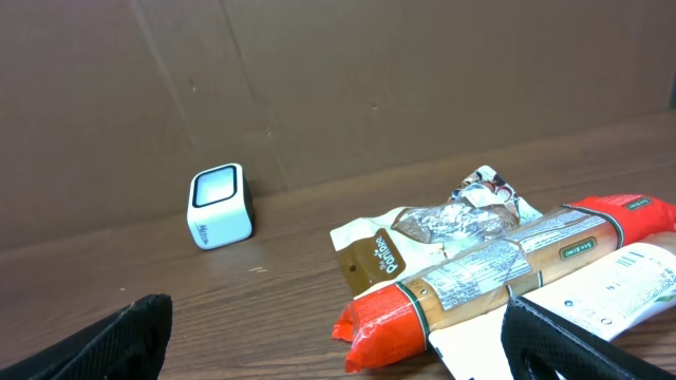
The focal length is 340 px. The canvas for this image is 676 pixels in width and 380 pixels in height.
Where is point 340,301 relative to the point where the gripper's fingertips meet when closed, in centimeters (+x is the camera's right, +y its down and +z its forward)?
(0.6, 8.4, 26.7)

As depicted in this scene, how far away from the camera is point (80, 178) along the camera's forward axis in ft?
2.247

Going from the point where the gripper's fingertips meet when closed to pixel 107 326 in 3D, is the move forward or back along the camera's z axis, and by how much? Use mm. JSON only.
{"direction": "back", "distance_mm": 22}

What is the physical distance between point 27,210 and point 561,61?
1.062 m

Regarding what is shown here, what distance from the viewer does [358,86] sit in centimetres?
56.5

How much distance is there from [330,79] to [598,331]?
47.2 cm

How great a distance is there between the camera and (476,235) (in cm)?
36.1

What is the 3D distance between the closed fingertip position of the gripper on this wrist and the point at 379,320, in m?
0.179

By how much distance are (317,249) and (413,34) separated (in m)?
0.356

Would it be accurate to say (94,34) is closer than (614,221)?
No

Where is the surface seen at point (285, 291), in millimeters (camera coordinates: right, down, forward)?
(-57, 120, 398)

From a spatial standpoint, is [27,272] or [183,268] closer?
[183,268]

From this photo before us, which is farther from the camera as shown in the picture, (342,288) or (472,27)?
(472,27)

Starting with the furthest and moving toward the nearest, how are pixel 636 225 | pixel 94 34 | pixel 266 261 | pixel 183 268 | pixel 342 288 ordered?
pixel 94 34 → pixel 183 268 → pixel 266 261 → pixel 342 288 → pixel 636 225

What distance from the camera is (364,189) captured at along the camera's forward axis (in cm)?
58.3

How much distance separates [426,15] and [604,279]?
0.420 meters

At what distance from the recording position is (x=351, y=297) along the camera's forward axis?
14.32 inches

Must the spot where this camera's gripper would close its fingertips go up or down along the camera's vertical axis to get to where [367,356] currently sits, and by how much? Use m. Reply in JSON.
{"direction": "down", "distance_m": 0.089}

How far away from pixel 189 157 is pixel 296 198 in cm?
22.1

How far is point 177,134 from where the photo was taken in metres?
0.627

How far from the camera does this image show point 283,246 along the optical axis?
1.594ft

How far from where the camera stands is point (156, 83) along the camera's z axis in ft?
1.924

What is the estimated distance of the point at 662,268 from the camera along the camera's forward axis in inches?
9.83

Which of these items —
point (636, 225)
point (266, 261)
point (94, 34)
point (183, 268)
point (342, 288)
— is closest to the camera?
point (636, 225)

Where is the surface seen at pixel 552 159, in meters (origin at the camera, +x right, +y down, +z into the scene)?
(0.326, -0.043, 0.509)

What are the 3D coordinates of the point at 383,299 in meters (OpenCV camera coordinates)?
(0.040, 0.089, 0.276)

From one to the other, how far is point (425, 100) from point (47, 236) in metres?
0.853
